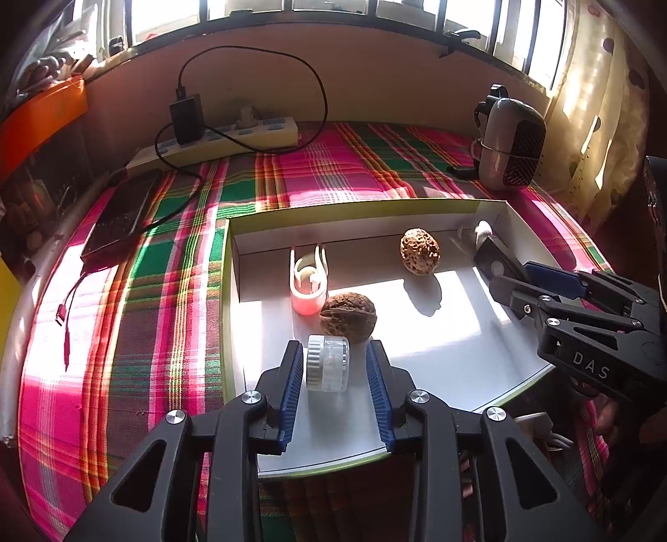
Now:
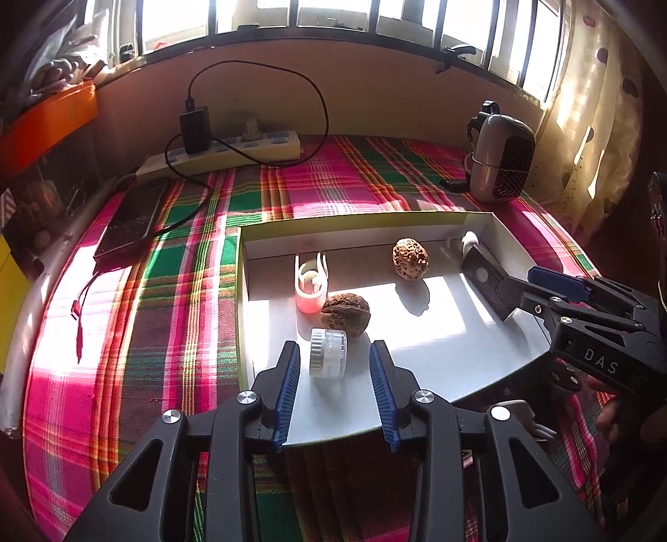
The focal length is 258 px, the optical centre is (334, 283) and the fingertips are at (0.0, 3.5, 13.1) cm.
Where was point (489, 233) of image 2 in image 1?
[503, 223]
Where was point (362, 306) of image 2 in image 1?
[366, 308]
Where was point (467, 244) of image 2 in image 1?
[481, 235]
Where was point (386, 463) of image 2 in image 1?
[392, 484]
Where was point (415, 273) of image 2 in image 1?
[426, 268]
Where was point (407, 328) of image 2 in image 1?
[417, 330]
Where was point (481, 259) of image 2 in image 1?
[496, 252]
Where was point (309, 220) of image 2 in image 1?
[306, 210]
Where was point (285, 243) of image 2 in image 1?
[280, 236]
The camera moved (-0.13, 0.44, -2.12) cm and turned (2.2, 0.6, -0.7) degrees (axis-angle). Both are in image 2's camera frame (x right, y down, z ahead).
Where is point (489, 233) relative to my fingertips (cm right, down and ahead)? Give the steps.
Same point in image 1: (503, 223)
Lens distortion: too large to triangulate
Estimated depth ≈ 23.3 cm
Right of the camera ≈ 16.5 cm
Down from the camera ≈ -5.3 cm
From the fingertips = (right, down, depth) − fingertips = (16.5, -5.3, 23.3) − (0.0, 3.5, 13.1) = (16.5, -8.8, 10.2) cm
Between the fingers? no
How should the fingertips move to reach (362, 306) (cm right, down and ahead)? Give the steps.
Same point in image 1: (366, 308)
Lens distortion: small
Corrected for the turn = (366, 308) rotated by (-2.2, -0.6, 0.7) degrees = (363, 318)
Disparity in y = 318 − 306 = 12 px
Pixels from centre = 318 − 283 = 35 px
Depth = (focal length × move down − pixels from centre × move ahead) ÷ disparity = (258 × 0.44 − 35 × (-2.12)) ÷ 12 = (113.52 − (-74.2)) ÷ 12 = 187.72 ÷ 12 = 15.6 cm
Right of the camera = (x − centre x) × depth ÷ focal length = (362 − 334) × 15.6 ÷ 258 = 1.7 cm
Down from the camera = (y − centre y) × depth ÷ focal length = (306 − 283) × 15.6 ÷ 258 = 1.4 cm
From the fingertips = (right, down, depth) − fingertips = (1.7, 1.4, 15.6) − (0.0, 3.5, 13.1) = (1.7, -2.1, 2.5) cm
Between the fingers? no
